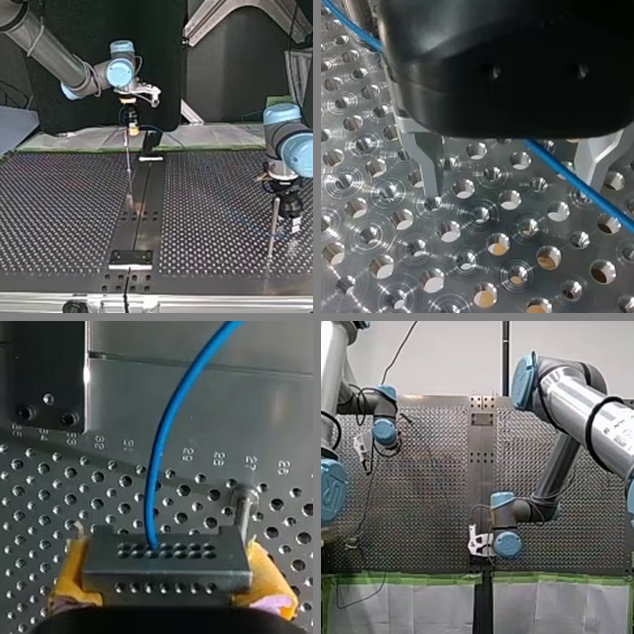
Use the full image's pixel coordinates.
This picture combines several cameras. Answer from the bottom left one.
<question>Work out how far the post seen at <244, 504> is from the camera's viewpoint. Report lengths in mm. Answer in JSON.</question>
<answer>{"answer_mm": 288}</answer>
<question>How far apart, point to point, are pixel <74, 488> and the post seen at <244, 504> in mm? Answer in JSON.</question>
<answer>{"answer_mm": 118}</answer>
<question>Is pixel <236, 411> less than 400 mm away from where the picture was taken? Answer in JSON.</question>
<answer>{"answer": true}</answer>
